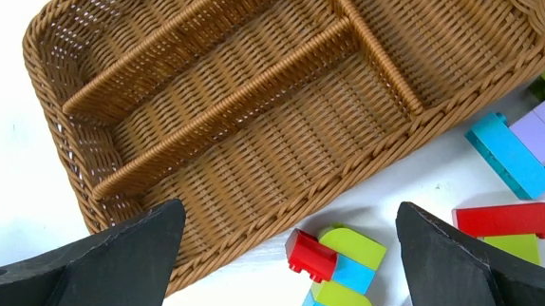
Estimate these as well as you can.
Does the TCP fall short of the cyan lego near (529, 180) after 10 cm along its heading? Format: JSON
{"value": false}
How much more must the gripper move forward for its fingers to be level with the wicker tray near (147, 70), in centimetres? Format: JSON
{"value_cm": 19.8}
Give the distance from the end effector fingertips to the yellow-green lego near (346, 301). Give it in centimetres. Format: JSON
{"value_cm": 15.6}
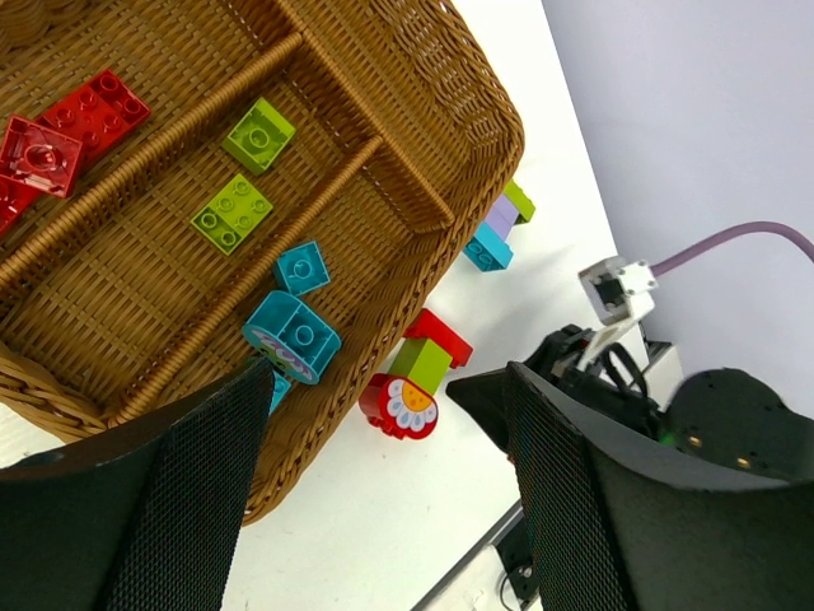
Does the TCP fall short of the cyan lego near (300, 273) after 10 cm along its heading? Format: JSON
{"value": true}
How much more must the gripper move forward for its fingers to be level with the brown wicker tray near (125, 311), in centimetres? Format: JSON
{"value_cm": 11.0}
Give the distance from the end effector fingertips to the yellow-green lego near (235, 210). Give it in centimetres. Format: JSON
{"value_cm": 22.4}
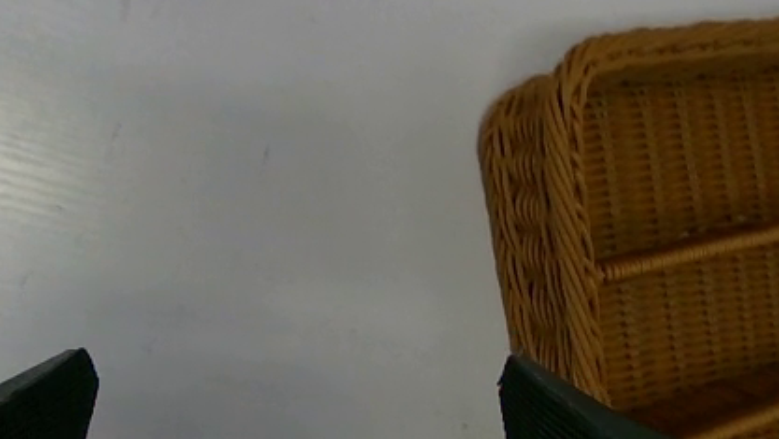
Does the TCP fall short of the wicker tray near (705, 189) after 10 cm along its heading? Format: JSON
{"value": true}
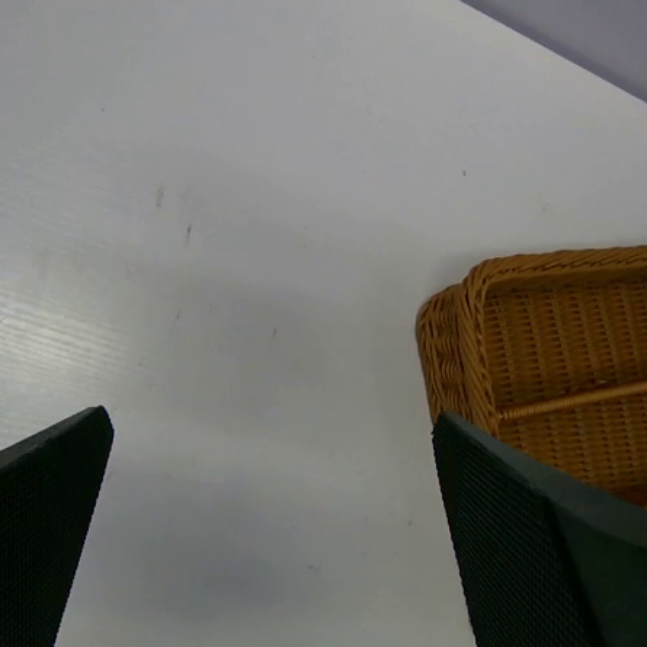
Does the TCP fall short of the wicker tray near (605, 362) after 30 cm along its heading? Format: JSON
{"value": false}
